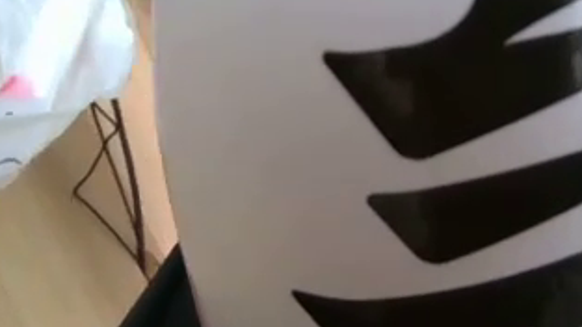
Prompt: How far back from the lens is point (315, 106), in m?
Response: 0.055

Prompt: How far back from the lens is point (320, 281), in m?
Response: 0.061

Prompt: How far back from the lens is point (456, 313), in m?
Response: 0.058

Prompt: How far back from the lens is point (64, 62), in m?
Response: 0.341

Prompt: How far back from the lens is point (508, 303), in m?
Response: 0.057

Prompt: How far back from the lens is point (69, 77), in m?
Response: 0.331

